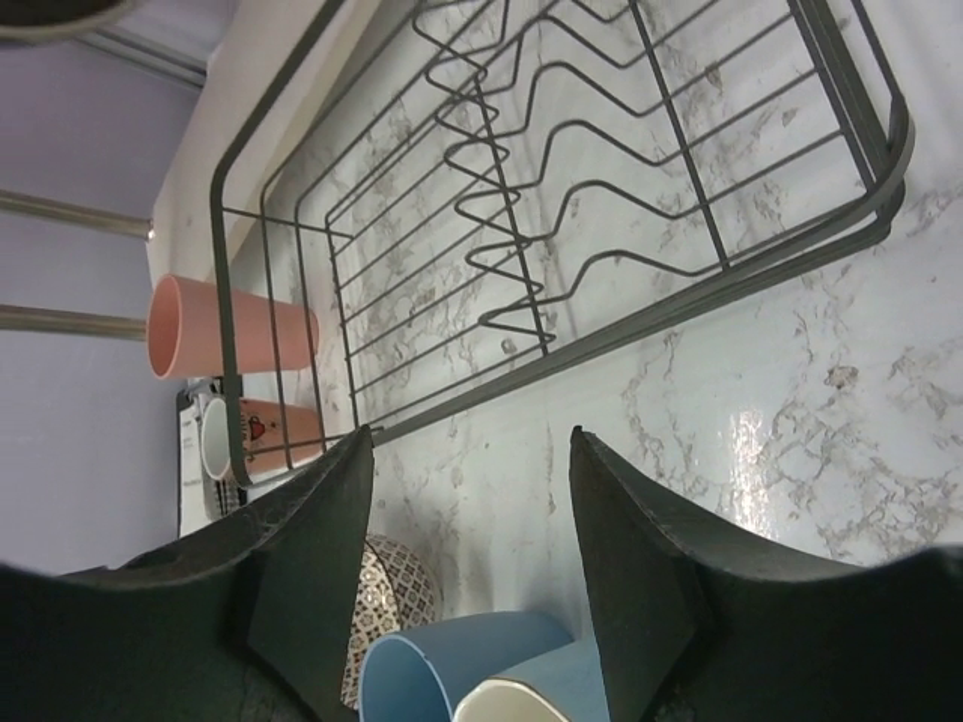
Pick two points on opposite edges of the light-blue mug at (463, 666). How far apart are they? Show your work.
Real size ~ 11.5 cm
Opposite edges: (360, 691), (569, 641)
Apparent size = sqrt((569 - 360)**2 + (691 - 641)**2) = 215 px
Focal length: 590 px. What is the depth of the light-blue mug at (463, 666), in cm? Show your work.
Distance = focal length * real size / apparent size = 590 * 11.5 / 215 = 31.6 cm
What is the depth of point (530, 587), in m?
0.360
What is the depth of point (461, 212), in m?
0.417
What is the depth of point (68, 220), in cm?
67.2
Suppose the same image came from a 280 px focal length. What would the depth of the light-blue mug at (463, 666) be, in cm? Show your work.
Distance = focal length * real size / apparent size = 280 * 11.5 / 215 = 15.0 cm
